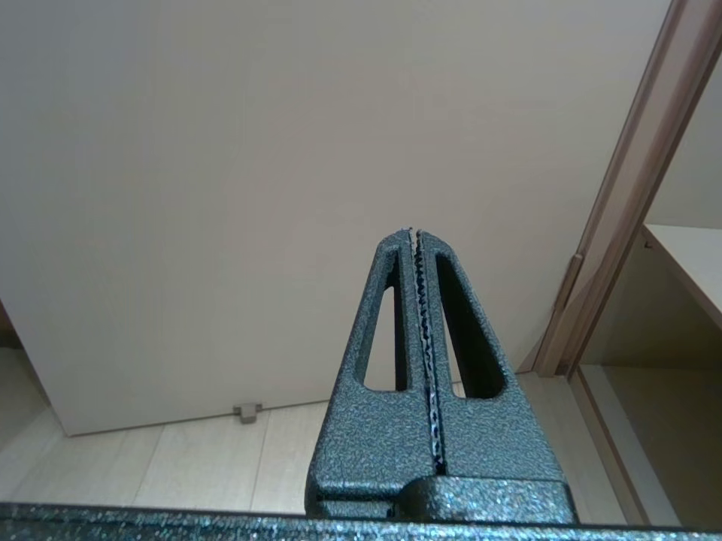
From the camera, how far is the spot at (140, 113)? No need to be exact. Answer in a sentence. The camera sees the spot at (140, 113) at a depth of 57 centimeters.
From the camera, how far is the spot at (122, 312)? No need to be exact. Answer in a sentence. The camera sees the spot at (122, 312) at a depth of 73 centimeters.
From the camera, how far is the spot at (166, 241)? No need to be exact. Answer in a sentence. The camera sees the spot at (166, 241) at a depth of 68 centimeters.
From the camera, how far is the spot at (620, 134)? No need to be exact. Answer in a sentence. The camera sees the spot at (620, 134) at a depth of 72 centimeters.
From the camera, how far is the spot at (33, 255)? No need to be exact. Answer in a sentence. The camera sees the spot at (33, 255) at a depth of 65 centimeters.
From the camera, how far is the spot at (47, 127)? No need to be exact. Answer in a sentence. The camera sees the spot at (47, 127) at a depth of 56 centimeters.
